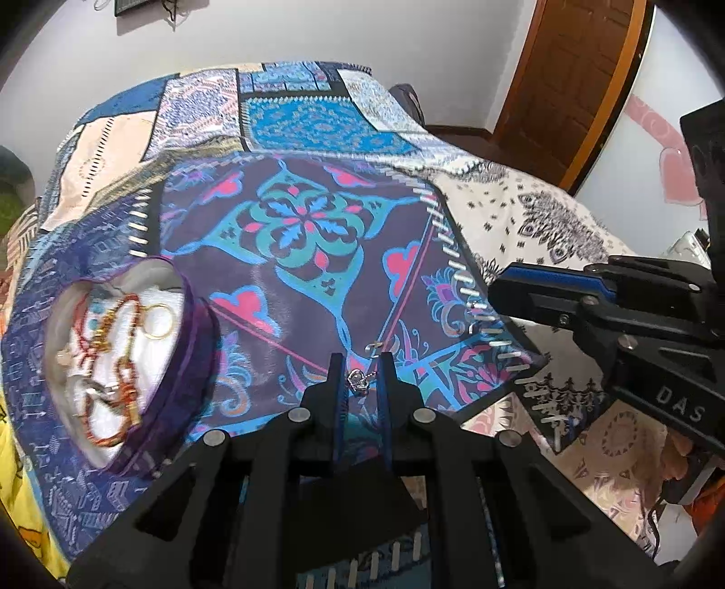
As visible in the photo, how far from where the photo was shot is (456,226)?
0.634ft

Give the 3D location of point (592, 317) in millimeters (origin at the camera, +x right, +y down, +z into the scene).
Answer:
(78, 9, 71)

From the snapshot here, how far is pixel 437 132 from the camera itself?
1.636m

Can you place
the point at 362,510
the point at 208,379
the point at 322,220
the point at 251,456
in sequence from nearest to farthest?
the point at 251,456, the point at 362,510, the point at 208,379, the point at 322,220

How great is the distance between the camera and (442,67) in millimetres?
1206

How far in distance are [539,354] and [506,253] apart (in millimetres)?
81

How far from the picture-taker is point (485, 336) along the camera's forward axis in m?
0.162

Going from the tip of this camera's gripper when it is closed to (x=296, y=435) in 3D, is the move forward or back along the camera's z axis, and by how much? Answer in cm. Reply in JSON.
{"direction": "back", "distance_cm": 6.0}

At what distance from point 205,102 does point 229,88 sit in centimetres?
6.1

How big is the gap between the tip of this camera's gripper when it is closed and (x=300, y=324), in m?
0.037

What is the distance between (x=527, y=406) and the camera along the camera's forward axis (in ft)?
0.433

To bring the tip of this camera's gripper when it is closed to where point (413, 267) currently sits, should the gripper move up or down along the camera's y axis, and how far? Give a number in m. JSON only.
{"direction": "up", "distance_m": 0.049}

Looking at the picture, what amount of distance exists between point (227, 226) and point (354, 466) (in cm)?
14.3

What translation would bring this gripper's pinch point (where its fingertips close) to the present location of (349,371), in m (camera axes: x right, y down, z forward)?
(-0.007, 0.005, 0.006)

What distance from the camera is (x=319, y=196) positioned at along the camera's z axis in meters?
0.176

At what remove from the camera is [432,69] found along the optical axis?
47.48 inches

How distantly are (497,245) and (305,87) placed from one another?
0.516 m

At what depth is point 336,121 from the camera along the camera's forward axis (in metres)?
0.423

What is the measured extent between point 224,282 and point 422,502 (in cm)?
14.5

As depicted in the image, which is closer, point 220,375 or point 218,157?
point 220,375

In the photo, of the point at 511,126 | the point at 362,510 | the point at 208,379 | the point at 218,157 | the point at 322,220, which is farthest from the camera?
the point at 511,126

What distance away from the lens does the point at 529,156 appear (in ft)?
4.857

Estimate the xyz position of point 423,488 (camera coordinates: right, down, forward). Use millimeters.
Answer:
(27, 89, 101)

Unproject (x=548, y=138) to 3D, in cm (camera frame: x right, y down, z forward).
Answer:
(117.6, -97.4, 127.6)

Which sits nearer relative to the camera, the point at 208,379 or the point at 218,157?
the point at 208,379

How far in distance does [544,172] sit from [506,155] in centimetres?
35.8
